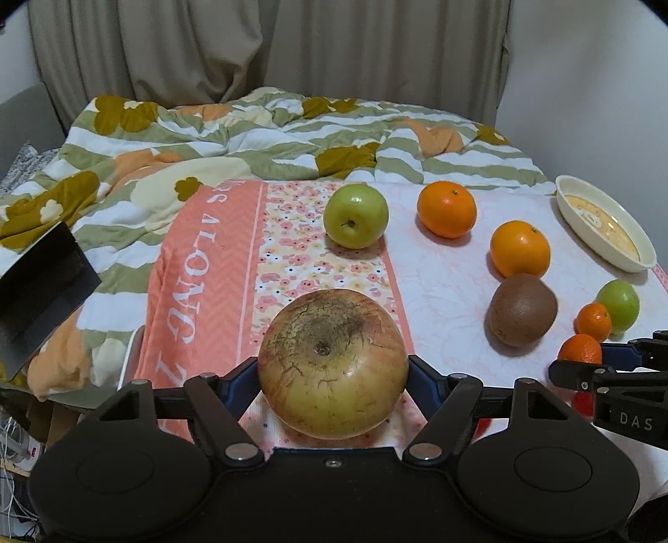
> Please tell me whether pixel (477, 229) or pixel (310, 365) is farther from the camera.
pixel (477, 229)
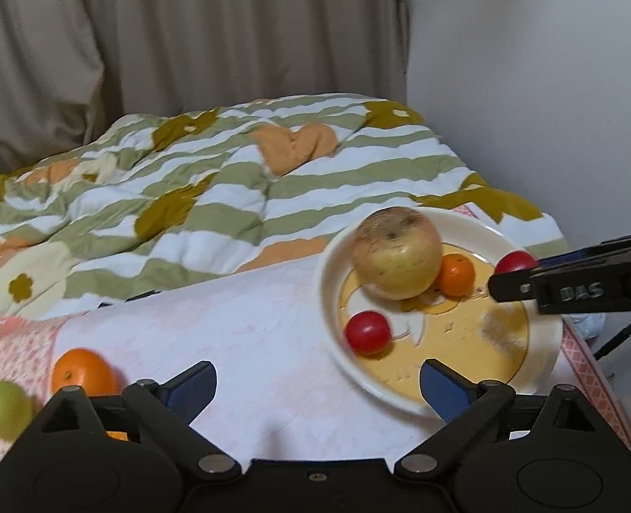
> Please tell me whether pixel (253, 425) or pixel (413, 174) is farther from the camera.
pixel (413, 174)
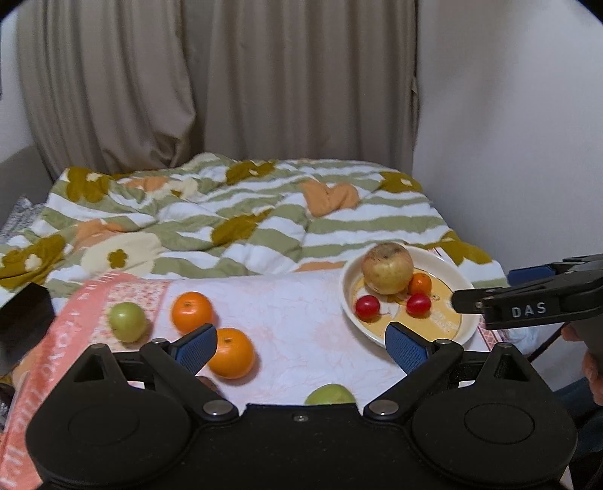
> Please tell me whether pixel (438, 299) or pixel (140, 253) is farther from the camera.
pixel (140, 253)
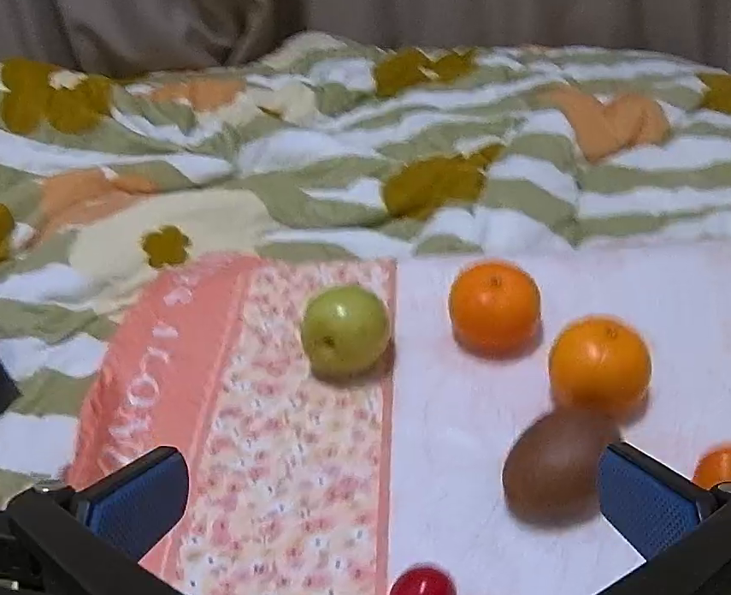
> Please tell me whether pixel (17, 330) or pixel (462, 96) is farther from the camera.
pixel (462, 96)
